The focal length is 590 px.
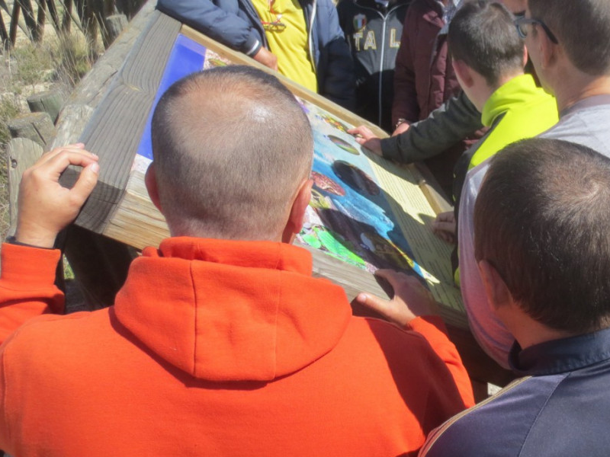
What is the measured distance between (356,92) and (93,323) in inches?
148

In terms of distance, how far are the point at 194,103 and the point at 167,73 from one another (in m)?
1.12

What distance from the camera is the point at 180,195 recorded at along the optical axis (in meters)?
1.14

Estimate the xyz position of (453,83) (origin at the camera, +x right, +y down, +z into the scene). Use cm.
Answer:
(88, -86, 346)

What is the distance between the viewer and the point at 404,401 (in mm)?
1142

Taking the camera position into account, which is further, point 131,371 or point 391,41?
point 391,41

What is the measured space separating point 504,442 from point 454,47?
1.94 metres

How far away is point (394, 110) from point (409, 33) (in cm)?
50

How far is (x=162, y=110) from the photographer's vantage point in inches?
48.0

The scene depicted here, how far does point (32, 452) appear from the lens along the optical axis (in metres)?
1.04

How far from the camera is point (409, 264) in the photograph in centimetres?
201

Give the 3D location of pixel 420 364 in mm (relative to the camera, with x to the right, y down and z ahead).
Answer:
(243, 286, 1233)

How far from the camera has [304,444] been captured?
103 cm

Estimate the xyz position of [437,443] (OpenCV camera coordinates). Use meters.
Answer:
(0.25, 0.41, 1.11)

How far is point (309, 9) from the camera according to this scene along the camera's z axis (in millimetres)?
3959

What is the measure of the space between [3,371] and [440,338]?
98 centimetres

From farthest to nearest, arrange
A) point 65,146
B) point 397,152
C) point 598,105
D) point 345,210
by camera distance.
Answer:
point 397,152 → point 345,210 → point 598,105 → point 65,146

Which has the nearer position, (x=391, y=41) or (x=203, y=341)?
(x=203, y=341)

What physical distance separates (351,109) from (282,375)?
3.55m

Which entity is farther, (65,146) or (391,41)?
(391,41)

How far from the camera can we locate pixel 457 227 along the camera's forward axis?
2.01m

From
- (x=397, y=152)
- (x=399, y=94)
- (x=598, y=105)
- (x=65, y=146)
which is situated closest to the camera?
(x=65, y=146)

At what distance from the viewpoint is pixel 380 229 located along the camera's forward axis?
84.1 inches
